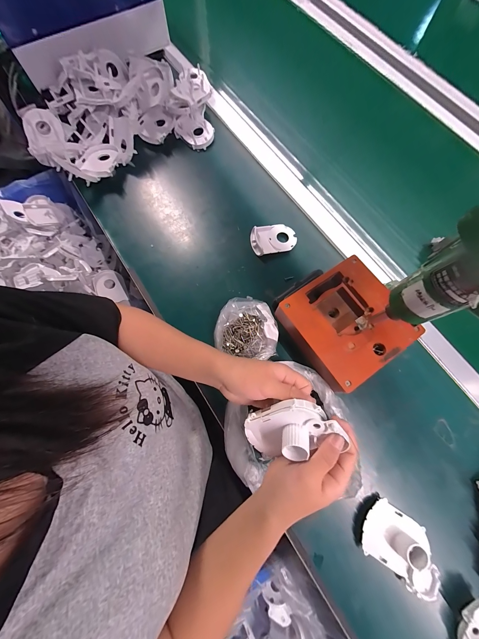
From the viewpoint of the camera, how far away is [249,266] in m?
0.44

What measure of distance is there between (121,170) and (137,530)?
57.8 cm

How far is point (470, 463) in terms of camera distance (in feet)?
1.14

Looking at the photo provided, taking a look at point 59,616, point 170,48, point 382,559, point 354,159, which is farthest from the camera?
point 354,159

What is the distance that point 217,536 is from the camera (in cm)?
27.7

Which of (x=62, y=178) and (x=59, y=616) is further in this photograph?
(x=62, y=178)

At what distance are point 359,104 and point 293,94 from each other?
291 mm

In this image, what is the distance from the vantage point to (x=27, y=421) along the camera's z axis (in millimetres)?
160

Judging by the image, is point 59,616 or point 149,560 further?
point 149,560

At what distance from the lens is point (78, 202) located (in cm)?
62.4

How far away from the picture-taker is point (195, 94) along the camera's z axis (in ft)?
1.55

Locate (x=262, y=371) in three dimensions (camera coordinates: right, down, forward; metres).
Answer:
(0.026, 0.059, 0.269)

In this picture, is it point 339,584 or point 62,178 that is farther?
point 62,178

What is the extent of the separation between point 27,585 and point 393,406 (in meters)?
0.43

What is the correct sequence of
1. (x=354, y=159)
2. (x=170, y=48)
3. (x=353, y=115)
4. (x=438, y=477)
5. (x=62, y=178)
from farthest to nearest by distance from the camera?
(x=354, y=159), (x=353, y=115), (x=62, y=178), (x=170, y=48), (x=438, y=477)

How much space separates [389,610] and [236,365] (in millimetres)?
372

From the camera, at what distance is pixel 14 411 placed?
15.6cm

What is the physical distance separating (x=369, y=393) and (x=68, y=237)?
30.75 inches

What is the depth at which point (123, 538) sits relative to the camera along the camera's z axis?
0.20 meters

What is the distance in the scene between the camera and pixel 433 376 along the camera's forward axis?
38.1 centimetres

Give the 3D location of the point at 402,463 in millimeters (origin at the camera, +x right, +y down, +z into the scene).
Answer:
(238, 210, 345)

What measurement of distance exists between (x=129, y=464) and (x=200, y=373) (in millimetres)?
116

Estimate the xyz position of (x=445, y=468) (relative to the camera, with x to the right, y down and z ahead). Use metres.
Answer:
(0.297, 0.214, 0.341)
